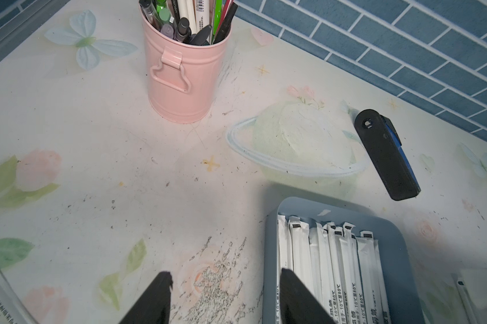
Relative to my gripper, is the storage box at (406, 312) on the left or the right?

Right

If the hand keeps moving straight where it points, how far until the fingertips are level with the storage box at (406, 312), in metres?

0.069 metres

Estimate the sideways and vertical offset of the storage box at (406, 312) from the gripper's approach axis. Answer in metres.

0.217 metres to the right; 0.166 metres down

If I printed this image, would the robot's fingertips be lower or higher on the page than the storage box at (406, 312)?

Higher

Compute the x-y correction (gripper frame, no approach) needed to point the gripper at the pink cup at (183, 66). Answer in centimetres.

4.1 centimetres to the left; 8.0 centimetres up

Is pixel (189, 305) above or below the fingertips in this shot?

Below

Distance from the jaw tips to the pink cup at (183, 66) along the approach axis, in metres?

0.153 metres

